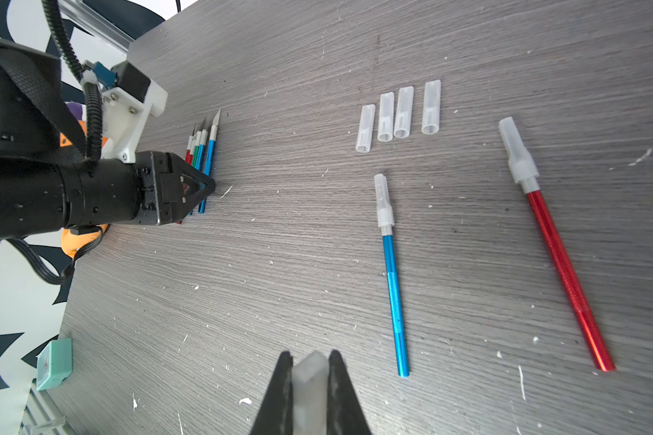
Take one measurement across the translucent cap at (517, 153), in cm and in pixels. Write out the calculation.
Real size: about 4.8 cm
Opposite edges: (503, 118), (532, 191)
Size in pixels = sqrt((532 - 503)^2 + (191 - 118)^2) = 79 px
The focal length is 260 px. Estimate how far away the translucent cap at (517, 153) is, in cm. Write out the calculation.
Distance from the camera = focal length * real size / size in pixels = 260 * 4.8 / 79 = 15.8 cm
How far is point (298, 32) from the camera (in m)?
0.322
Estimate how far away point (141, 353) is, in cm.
36.7
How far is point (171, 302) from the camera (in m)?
0.351
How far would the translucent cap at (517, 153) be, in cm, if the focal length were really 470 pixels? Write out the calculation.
Distance from the camera = focal length * real size / size in pixels = 470 * 4.8 / 79 = 28.6 cm
